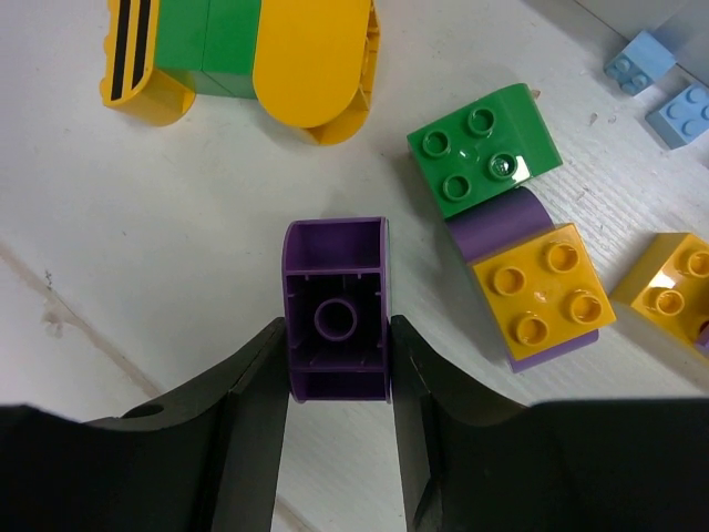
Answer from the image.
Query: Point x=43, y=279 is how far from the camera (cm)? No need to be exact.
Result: Point x=43, y=279 is at a depth of 21 cm.
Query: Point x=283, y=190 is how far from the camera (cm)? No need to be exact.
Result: Point x=283, y=190 is at a depth of 19 cm.
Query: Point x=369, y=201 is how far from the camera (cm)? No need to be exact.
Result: Point x=369, y=201 is at a depth of 18 cm.
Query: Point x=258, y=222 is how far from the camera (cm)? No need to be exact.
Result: Point x=258, y=222 is at a depth of 19 cm.
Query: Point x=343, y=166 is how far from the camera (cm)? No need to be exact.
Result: Point x=343, y=166 is at a depth of 18 cm.
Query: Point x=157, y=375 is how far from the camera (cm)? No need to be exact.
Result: Point x=157, y=375 is at a depth of 20 cm.
